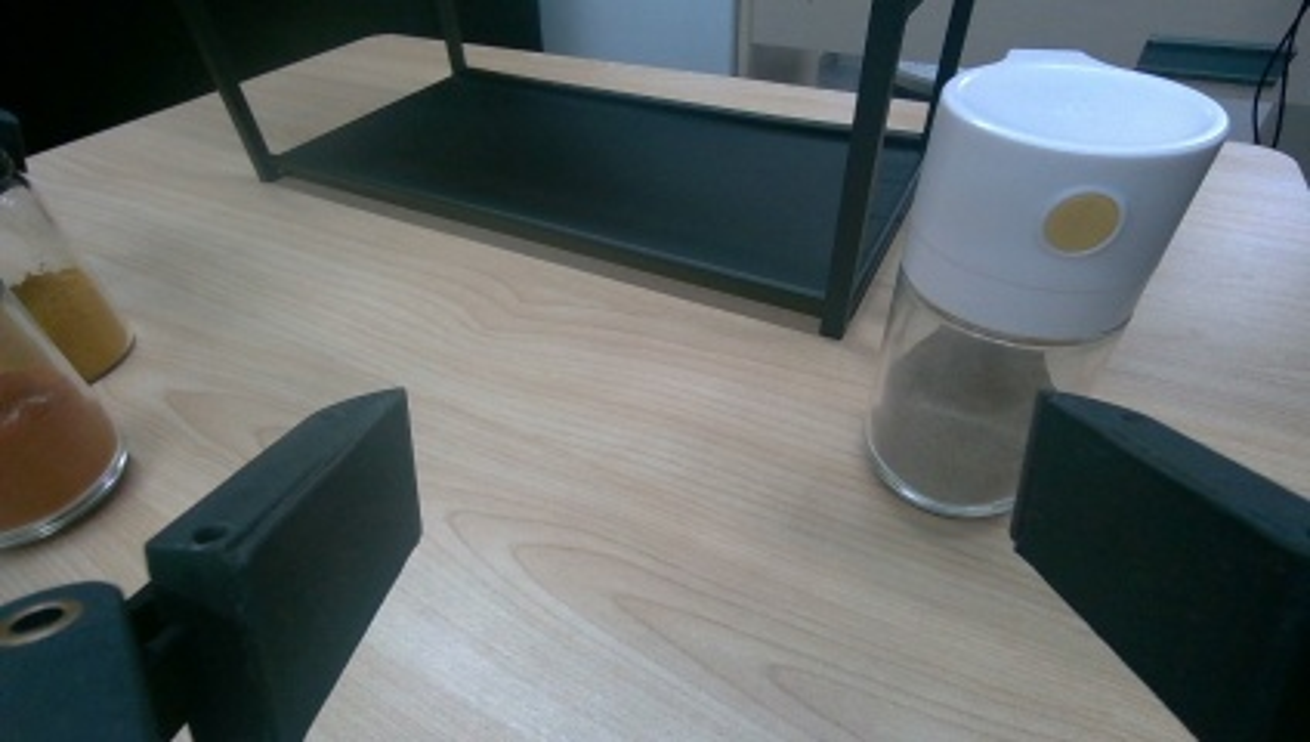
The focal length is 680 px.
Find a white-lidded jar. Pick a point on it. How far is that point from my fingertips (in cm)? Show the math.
Where the fingertips would meet: pixel (707, 410), depth ≈ 11.2 cm
White-lidded jar: pixel (1076, 143), depth ≈ 12.5 cm
Forward = object depth - fingertip depth = 12.5 - 11.2 = 1.3 cm
Right of the fingertips ≈ 7.0 cm
Down from the fingertips ≈ -4.9 cm
Distance = √(forward² + right² + down²) = √(1.3² + 7.0² + (-4.9)²) = 8.6 cm
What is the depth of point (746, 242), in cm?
31.5
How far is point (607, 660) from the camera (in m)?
0.17
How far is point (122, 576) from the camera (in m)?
0.20
